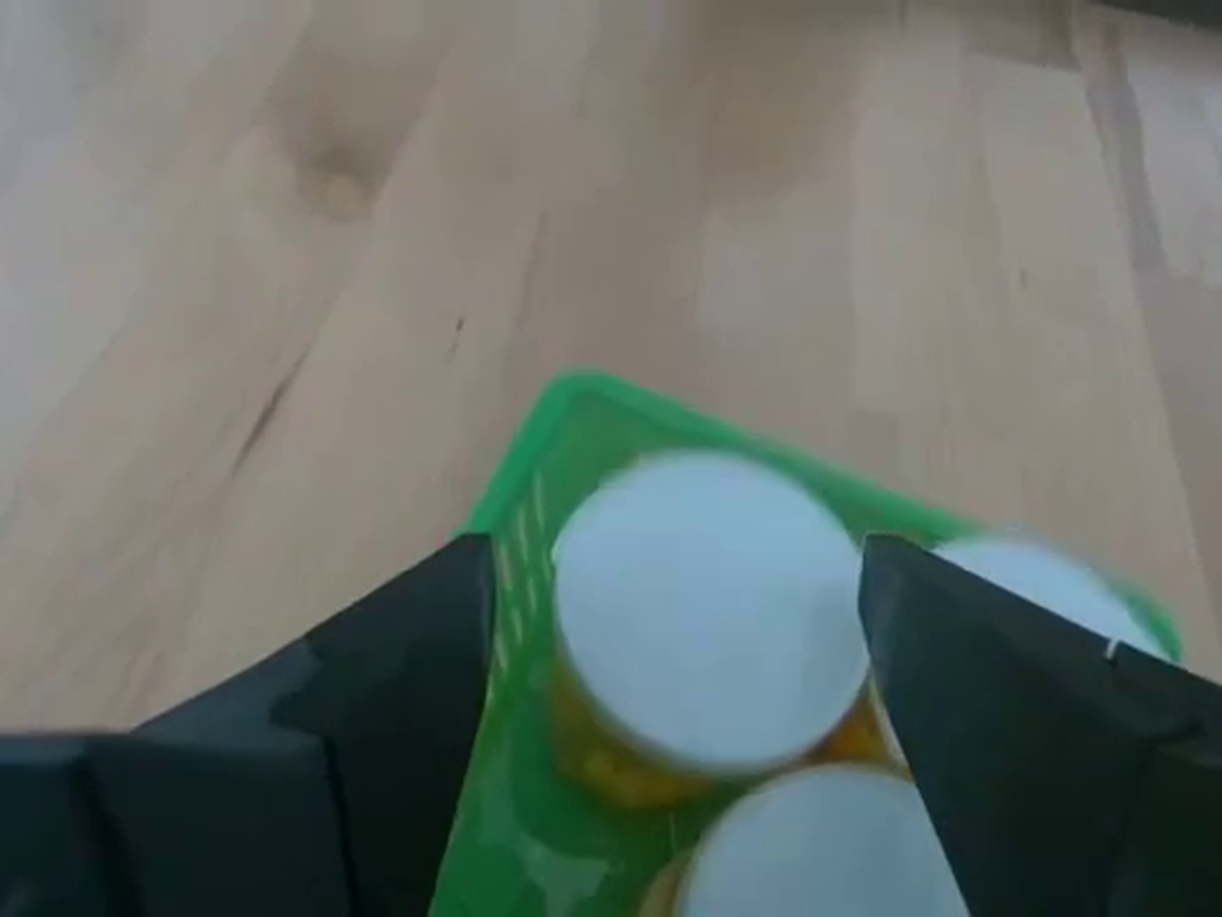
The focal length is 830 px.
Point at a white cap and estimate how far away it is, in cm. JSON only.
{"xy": [703, 551], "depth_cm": 11.6}
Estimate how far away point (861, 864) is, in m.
0.099
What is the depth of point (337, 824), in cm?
6.3
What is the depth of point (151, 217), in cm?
22.3
